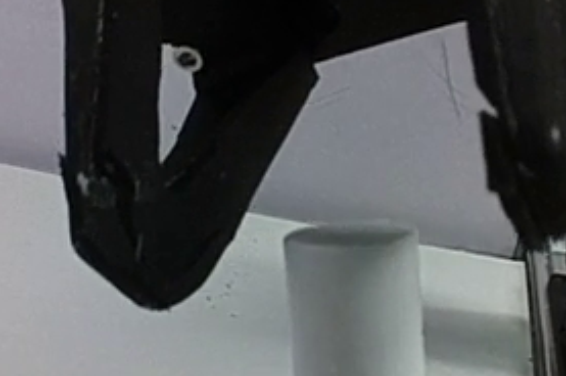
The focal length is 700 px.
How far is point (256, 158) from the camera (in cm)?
11.3
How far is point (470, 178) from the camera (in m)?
0.742
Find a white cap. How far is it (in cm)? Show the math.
Position in the image: (352, 276)
Edge pixels: (296, 364), (424, 356)
Apparent size = √((424 - 296)² + (364 - 356)²) = 128 px
Actual size ≈ 1.5 cm
Distance from the camera = focal length × actual size / apparent size = 700 × 1.5 / 128 = 8.2 cm
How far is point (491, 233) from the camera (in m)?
0.764
